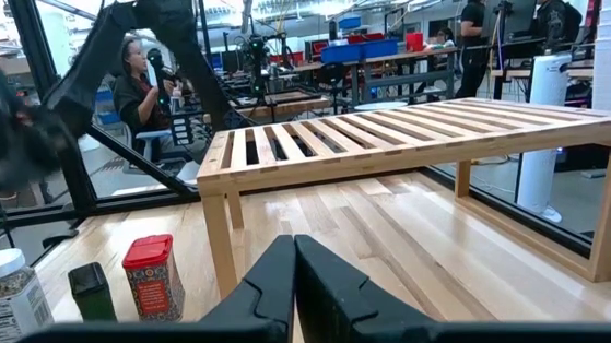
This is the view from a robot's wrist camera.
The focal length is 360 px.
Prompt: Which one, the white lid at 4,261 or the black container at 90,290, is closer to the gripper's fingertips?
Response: The black container.

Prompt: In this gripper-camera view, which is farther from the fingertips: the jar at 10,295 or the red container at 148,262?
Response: The jar.

